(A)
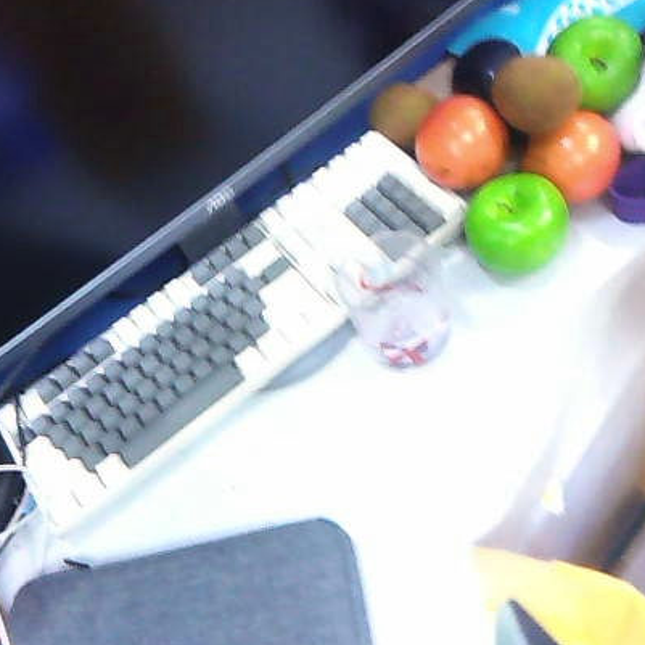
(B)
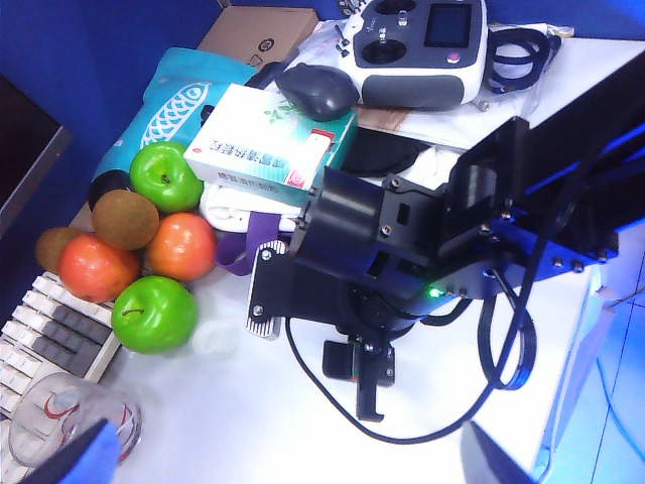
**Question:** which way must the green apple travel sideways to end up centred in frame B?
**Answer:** right

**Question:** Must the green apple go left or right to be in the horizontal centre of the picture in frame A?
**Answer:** left

